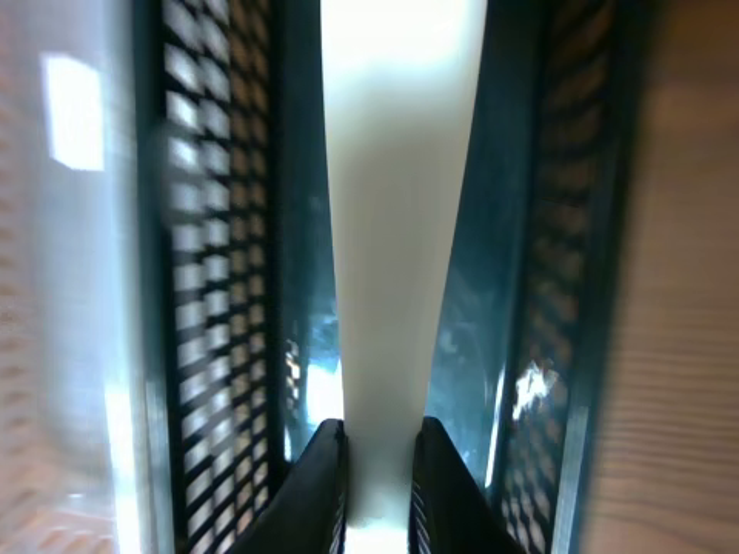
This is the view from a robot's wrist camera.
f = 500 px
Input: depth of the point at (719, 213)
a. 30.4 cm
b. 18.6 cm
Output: b
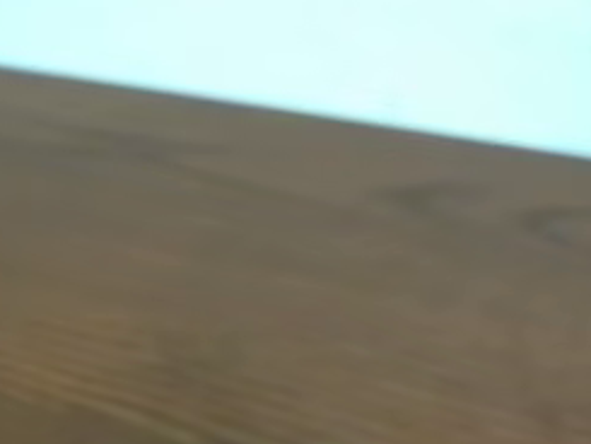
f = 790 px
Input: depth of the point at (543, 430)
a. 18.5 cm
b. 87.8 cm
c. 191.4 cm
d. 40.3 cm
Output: d
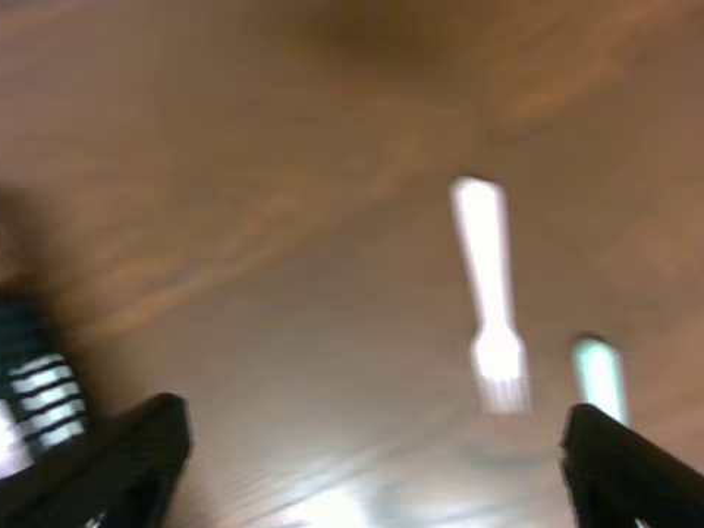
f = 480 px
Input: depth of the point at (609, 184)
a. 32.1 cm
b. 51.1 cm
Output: a
